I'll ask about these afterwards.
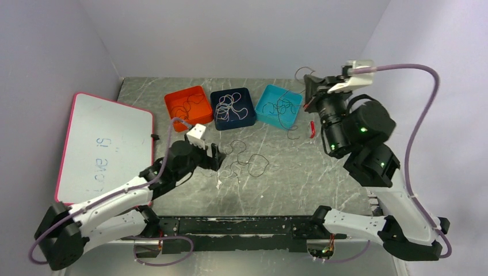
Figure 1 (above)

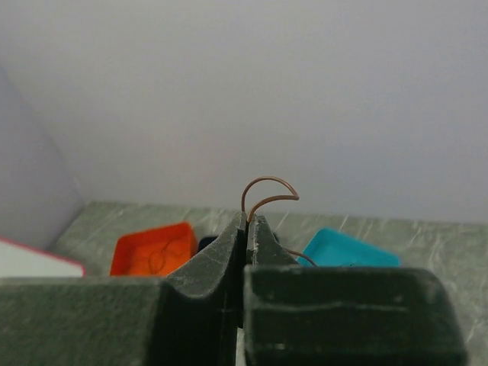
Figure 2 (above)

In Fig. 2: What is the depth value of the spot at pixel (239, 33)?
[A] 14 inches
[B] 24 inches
B
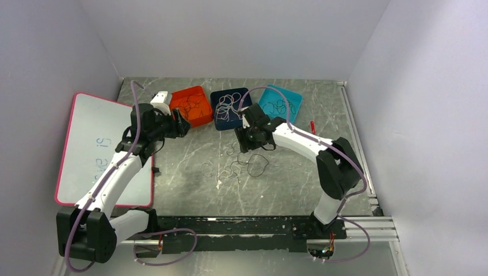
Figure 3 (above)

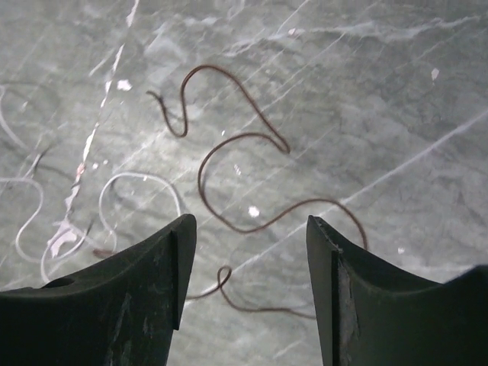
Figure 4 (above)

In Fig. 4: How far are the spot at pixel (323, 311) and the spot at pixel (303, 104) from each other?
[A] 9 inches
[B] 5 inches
B
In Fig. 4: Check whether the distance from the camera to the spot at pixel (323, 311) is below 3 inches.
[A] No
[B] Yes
A
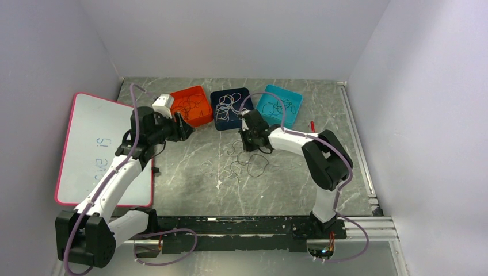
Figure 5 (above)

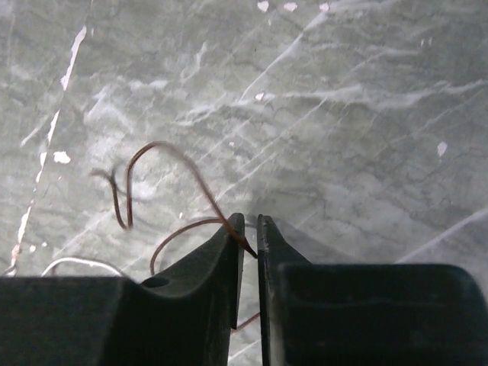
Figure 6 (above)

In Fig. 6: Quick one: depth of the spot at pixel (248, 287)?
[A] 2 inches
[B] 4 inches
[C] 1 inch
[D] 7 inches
D
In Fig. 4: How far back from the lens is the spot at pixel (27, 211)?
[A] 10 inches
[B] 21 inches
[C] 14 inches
A
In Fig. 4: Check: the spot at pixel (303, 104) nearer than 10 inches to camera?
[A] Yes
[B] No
A
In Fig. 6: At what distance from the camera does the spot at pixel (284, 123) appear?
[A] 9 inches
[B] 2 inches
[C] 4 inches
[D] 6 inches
D
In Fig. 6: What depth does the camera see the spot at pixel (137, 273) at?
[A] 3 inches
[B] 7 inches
B
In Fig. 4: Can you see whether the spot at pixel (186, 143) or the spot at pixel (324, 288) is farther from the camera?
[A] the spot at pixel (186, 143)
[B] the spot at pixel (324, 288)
A
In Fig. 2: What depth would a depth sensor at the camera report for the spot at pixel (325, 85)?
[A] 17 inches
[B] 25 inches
B
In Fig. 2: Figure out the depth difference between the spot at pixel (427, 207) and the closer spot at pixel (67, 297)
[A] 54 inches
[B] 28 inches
B
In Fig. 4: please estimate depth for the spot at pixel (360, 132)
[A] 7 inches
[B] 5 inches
A
